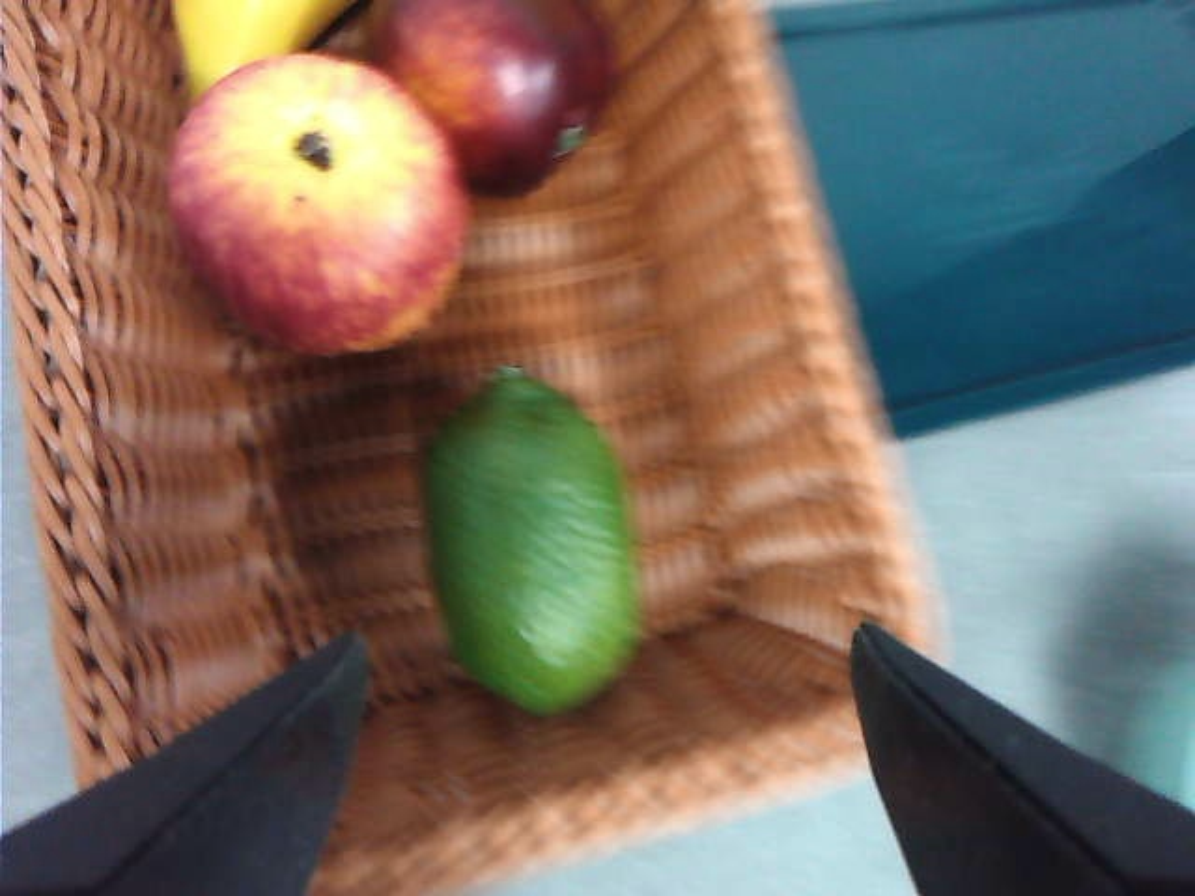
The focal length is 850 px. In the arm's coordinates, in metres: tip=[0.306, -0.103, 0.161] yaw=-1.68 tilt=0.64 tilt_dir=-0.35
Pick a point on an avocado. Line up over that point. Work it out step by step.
Avocado: pixel (533, 542)
Spot straight below the gripper: (559, 661)
Error right in the image: about -0.008 m
Error up in the image: about 0.027 m
Image right, in the arm's axes = (cos(yaw), sin(yaw)) = (cos(-1.68), sin(-1.68)) = (-0.109, -0.994)
Image up, in the arm's axes = (-sin(yaw), cos(yaw)) = (0.994, -0.109)
Move = error right * image right + error up * image up = -0.008 * (-0.109, -0.994) + 0.027 * (0.994, -0.109) = (0.028, 0.005) m
Goal = tip + move = (0.306, -0.103) + (0.028, 0.005) = (0.334, -0.098) m
Distance to move = sqrt(0.028^2 + 0.005^2) = 0.028 m
Lined up to begin with (within 0.02 m)? 0.028 >= 0.02, so no
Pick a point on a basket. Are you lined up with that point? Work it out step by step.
Basket: pixel (747, 450)
Spot straight below the gripper: (559, 661)
Error right in the image: about 0.058 m
Error up in the image: about 0.060 m
Image right, in the arm's axes = (cos(yaw), sin(yaw)) = (cos(-1.68), sin(-1.68)) = (-0.109, -0.994)
Image up, in the arm's axes = (-sin(yaw), cos(yaw)) = (0.994, -0.109)
Move = error right * image right + error up * image up = 0.058 * (-0.109, -0.994) + 0.060 * (0.994, -0.109) = (0.053, -0.064) m
Goal = tip + move = (0.306, -0.103) + (0.053, -0.064) = (0.359, -0.167) m
Distance to move = sqrt(0.053^2 + (-0.064)^2) = 0.083 m
Lined up (within 0.02 m)? 0.083 >= 0.02, so no
